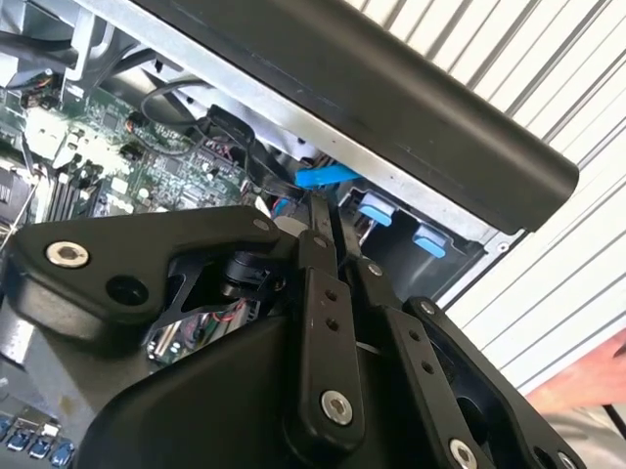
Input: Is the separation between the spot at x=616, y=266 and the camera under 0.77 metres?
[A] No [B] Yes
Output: B
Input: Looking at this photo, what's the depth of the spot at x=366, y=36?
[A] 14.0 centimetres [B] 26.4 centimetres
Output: A
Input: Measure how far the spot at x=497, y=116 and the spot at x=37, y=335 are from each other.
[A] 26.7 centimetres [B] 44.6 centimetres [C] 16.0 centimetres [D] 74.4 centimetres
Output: C
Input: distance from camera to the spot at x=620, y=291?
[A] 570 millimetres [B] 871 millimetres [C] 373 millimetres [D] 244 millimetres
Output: C
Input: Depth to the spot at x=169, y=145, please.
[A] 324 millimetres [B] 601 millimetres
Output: A
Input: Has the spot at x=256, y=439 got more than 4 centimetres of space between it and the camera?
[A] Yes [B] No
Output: A
